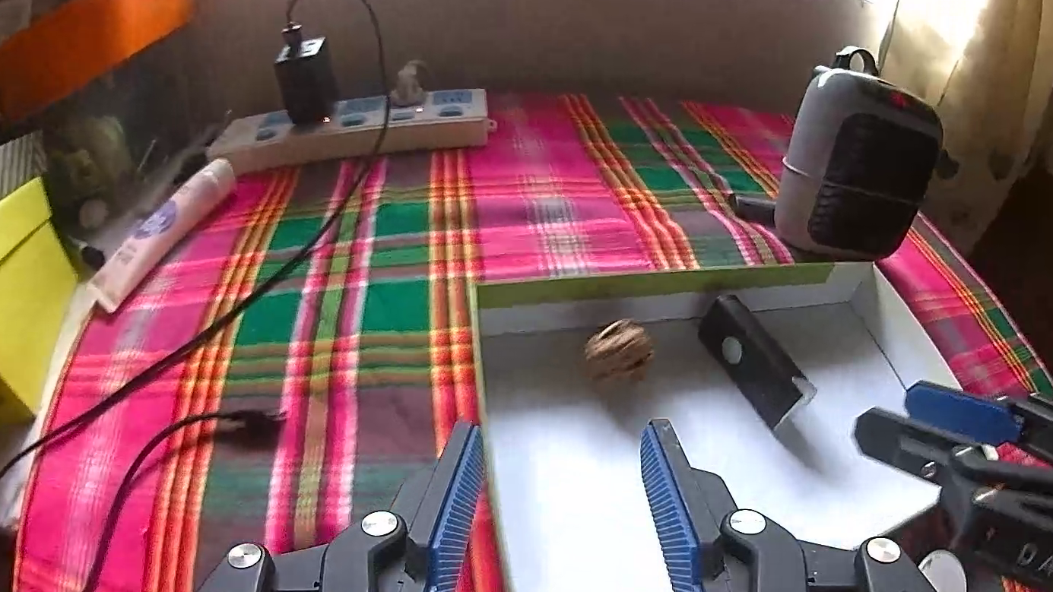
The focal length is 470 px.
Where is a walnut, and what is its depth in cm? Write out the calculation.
Location: (617, 350)
Edge pixels: (585, 360), (651, 340)
Size in pixels = √((651 − 585)² + (360 − 340)²) = 69 px
Physical size ≈ 3.0 cm
Distance = focal length × physical size ÷ size in pixels = 470 × 3.0 ÷ 69 = 20.4 cm
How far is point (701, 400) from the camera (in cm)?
21.0
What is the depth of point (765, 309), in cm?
25.2
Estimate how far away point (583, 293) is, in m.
0.22
